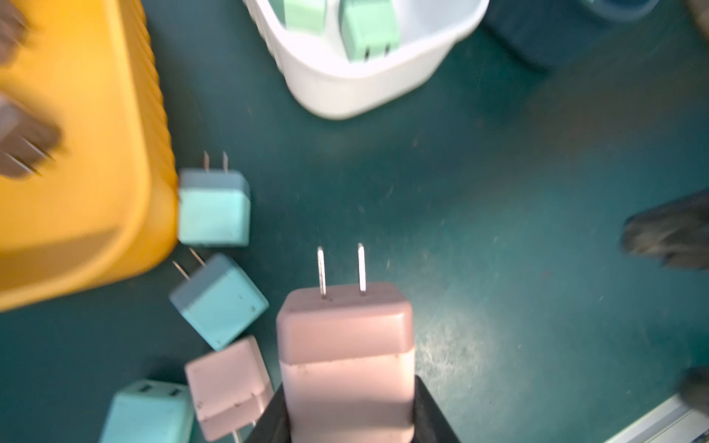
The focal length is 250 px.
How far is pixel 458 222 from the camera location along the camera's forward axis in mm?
214

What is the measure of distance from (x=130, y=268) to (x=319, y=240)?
11.5cm

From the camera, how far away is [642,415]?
0.22 meters

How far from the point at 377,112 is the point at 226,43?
0.13 meters

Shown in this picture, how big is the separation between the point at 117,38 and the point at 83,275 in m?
0.11

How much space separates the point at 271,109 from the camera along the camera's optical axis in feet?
0.66

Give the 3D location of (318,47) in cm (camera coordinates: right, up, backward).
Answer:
(-2.8, 15.1, -21.1)

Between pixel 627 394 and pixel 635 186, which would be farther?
pixel 635 186

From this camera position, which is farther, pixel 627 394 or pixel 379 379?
pixel 627 394

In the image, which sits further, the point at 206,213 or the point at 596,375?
the point at 596,375

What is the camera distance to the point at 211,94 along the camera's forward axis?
196 millimetres

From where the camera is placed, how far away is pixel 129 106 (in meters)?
0.12

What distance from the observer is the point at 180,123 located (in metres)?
0.19

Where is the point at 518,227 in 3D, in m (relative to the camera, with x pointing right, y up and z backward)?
(0.151, 0.007, -0.221)

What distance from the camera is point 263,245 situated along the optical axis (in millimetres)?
189

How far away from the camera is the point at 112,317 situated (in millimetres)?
170

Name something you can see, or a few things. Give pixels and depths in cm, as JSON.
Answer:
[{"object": "held pink plug", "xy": [345, 345], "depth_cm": 7.0}, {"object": "light blue plug", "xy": [212, 214], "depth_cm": 16.1}, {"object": "loose pink plug", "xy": [226, 387], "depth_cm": 15.3}]

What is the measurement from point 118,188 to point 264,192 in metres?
0.10
